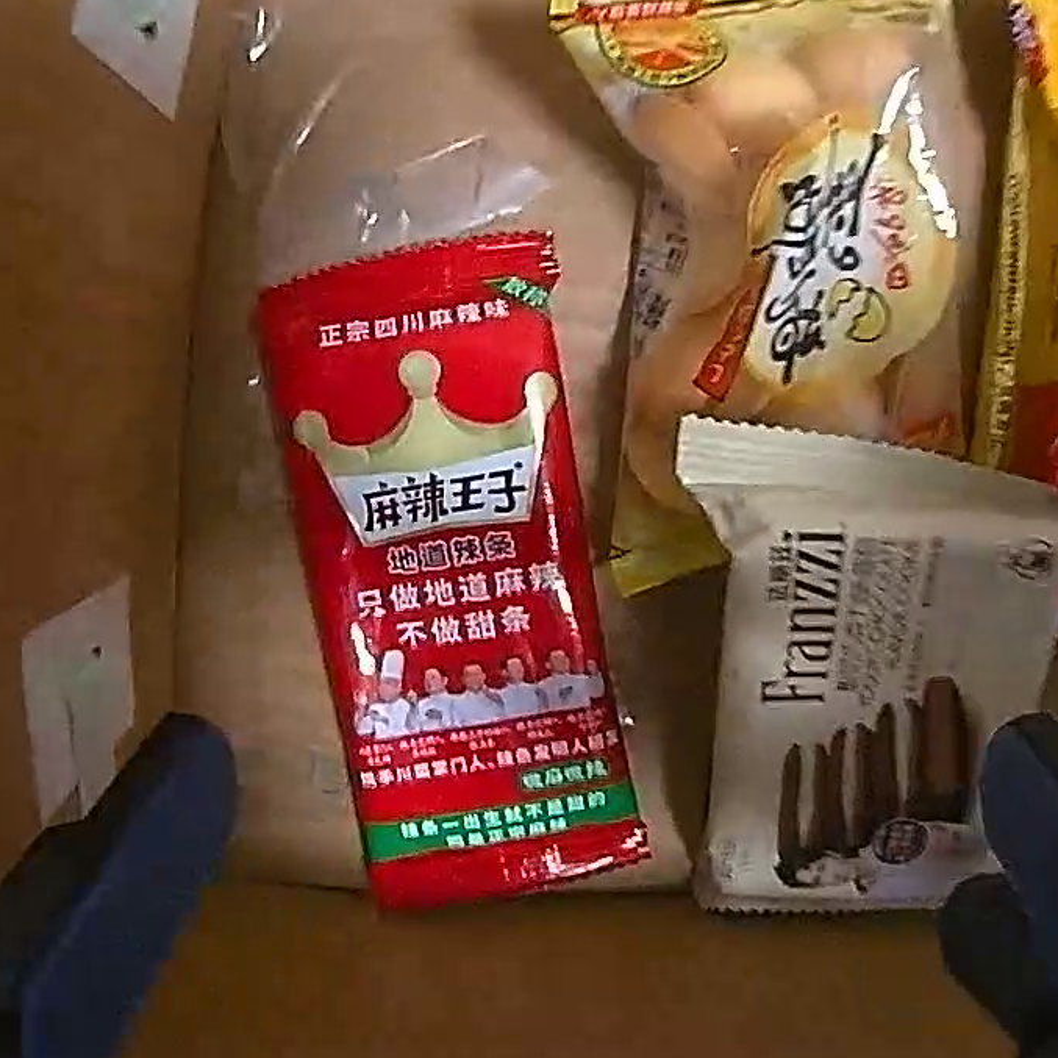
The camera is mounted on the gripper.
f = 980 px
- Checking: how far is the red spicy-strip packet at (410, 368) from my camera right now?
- The camera is 0.182 m from the red spicy-strip packet at (410, 368).
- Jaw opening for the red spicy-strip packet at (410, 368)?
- 0.055 m
